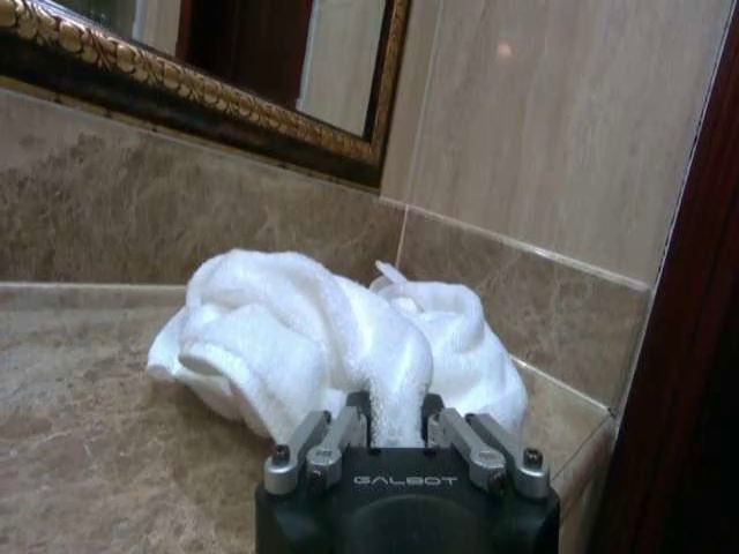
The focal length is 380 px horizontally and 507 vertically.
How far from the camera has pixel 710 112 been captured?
0.38 meters

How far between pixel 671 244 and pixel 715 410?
130 millimetres

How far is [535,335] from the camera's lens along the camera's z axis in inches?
18.74

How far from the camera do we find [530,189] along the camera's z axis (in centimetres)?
50.2

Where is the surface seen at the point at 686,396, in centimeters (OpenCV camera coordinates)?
(31.5, 8.7, 37.9)

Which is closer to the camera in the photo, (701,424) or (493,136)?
(701,424)

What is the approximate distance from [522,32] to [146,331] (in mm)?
531

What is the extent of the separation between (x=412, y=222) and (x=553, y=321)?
243mm

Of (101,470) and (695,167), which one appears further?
(695,167)

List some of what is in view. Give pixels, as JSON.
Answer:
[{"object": "towel", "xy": [335, 335]}]

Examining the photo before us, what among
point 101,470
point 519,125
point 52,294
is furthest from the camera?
point 519,125

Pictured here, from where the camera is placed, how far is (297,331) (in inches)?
8.19

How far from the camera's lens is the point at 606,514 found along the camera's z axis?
42.0 cm

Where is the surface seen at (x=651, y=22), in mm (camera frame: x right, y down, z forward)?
(314, -222, 426)

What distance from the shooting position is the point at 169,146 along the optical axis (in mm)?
351

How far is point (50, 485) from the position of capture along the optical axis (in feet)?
0.52

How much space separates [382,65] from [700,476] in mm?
509

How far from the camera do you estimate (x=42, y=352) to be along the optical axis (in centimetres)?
22.0
